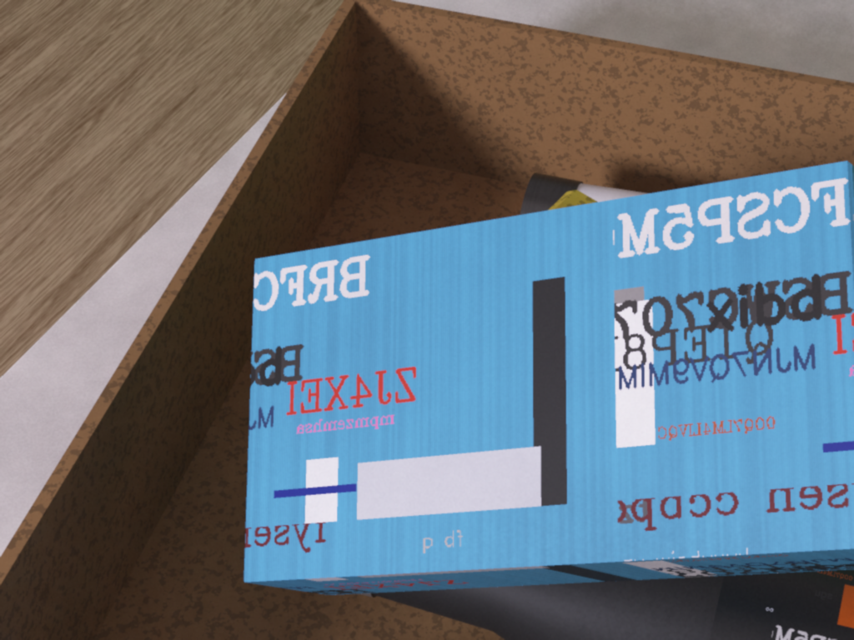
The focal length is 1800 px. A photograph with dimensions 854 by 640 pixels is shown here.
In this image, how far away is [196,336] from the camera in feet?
1.905

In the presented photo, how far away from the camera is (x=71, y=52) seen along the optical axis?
7.380 ft

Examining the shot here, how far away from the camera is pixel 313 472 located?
18.38 inches

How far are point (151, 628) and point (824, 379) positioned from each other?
0.800 feet

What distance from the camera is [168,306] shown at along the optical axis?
55.2 cm

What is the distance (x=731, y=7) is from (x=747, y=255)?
0.412 meters

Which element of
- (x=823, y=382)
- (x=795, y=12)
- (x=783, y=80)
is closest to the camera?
(x=823, y=382)

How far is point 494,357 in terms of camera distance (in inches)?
17.56

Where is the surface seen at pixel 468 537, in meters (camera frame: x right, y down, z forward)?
(0.010, 0.053, 0.439)

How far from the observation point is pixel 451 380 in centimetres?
45.1

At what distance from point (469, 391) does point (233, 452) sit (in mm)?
177

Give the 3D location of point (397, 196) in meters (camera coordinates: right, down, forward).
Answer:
(-0.012, -0.048, 0.703)

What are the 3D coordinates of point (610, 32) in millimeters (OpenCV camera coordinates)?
(80, -126, 789)

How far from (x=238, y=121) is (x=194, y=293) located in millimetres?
1601

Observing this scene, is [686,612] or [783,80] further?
[783,80]

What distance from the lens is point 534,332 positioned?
0.442 metres

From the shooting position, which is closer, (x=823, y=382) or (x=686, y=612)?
(x=823, y=382)

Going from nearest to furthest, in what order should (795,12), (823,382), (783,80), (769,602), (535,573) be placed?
(823,382), (535,573), (769,602), (783,80), (795,12)

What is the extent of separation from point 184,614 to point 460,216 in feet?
0.687

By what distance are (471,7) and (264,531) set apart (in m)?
0.390

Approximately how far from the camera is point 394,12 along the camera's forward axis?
67.1 centimetres

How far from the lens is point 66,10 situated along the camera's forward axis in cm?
231.6
